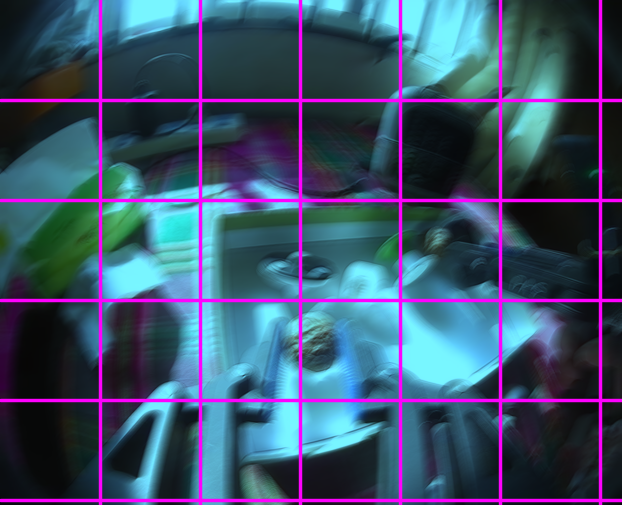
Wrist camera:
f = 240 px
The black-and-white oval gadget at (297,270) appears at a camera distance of 14.8cm.
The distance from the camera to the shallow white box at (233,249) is 17.5cm.
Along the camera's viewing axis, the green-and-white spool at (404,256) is 16.9cm out.
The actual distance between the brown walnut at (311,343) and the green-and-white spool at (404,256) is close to 10.3cm.
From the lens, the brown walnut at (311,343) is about 10.6cm away.
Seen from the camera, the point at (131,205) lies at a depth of 15.4cm.
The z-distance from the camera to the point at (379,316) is 16.0cm.
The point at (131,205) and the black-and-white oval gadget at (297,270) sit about 15.0cm from each other.
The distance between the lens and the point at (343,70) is 39.3cm.
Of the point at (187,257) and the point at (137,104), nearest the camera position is the point at (187,257).
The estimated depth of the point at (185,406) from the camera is 6.1cm.
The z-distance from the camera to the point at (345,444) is 7.6cm.
